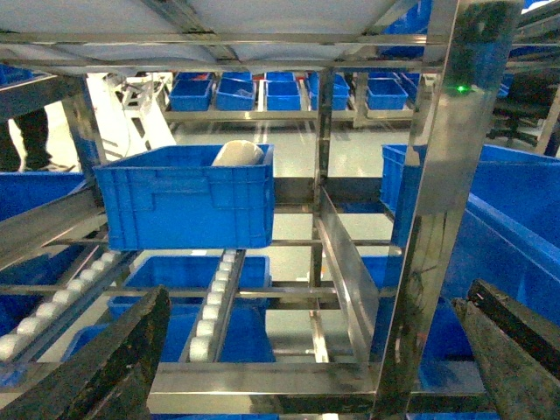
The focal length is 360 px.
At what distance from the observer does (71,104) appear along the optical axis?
901 millimetres

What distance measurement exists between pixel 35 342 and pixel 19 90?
55.3 cm

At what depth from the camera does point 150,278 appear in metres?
1.140

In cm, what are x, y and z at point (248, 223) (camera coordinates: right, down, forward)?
(-7.3, 0.9, 65.0)

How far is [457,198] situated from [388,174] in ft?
2.397

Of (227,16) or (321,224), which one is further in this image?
(321,224)

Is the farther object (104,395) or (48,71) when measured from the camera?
(48,71)

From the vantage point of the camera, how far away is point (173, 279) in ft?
3.895

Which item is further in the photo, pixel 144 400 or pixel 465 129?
pixel 465 129

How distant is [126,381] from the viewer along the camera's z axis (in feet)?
0.253

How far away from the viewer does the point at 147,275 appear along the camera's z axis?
3.727 ft

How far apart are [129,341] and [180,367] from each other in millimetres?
359

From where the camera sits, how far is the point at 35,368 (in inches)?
15.96

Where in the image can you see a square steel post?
(429,220)

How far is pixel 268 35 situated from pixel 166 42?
12.4cm

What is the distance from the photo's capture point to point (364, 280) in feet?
1.704

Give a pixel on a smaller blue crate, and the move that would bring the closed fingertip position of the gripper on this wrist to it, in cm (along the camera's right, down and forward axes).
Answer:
(185, 197), offset (-19.2, -6.1, 53.2)

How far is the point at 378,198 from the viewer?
1.018 meters

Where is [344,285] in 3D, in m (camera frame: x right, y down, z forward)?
(0.102, 0.122, 0.642)
